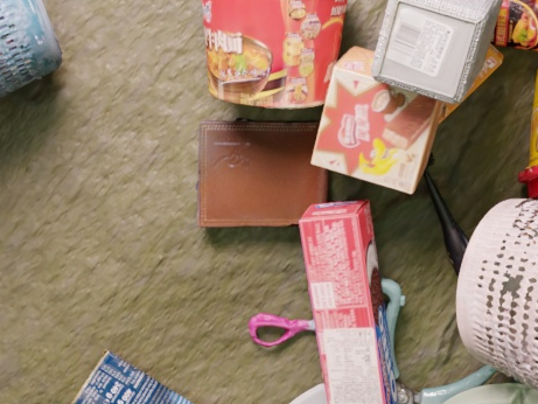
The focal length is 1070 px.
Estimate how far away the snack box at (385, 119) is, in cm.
93.5
